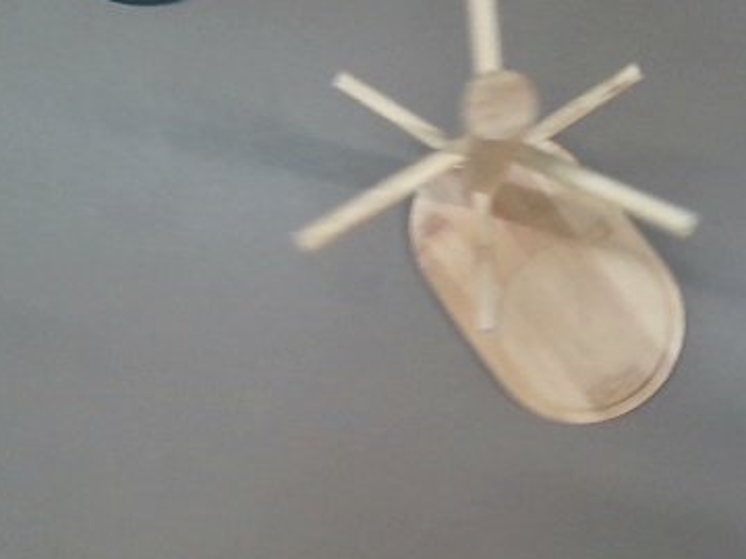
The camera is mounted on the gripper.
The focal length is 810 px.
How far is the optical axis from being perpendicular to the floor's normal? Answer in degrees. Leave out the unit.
84
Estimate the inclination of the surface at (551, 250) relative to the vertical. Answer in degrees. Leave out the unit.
89
